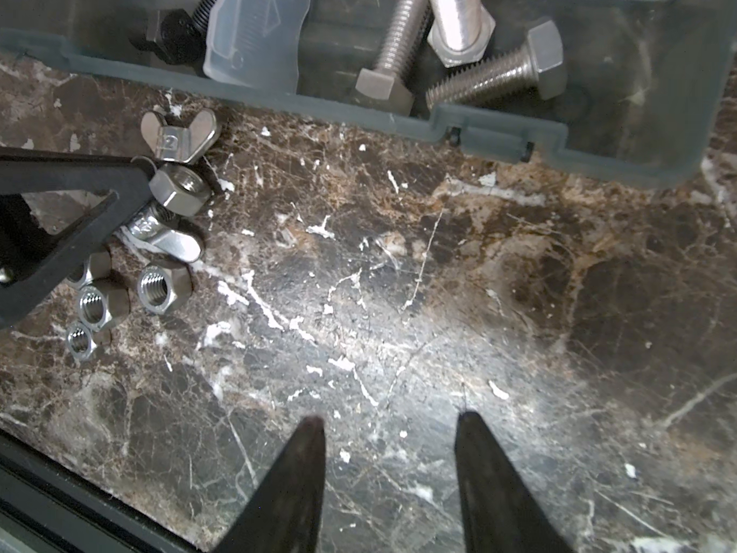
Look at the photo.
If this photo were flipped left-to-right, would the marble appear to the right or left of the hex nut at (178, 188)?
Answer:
Left.
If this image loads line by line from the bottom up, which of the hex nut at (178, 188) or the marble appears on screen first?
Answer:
The marble.
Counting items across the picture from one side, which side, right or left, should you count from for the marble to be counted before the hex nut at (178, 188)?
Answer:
Right.
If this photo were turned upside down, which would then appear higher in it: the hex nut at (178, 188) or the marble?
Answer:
The marble.
